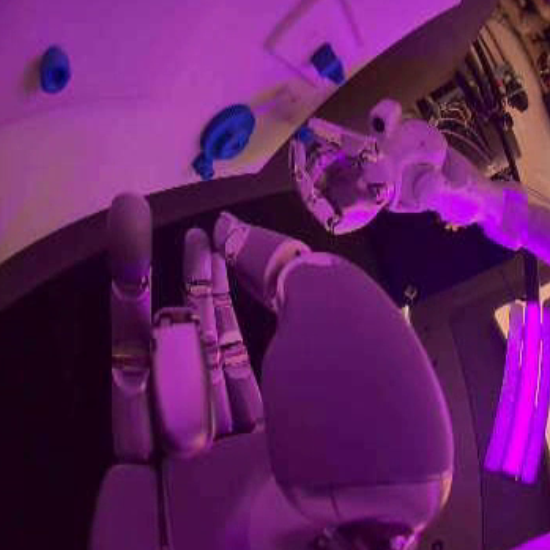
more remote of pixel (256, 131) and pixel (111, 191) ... Pixel (256, 131).
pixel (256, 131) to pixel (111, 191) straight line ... 0.176 meters.
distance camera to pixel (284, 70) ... 0.172 meters.
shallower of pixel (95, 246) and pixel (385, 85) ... Pixel (95, 246).
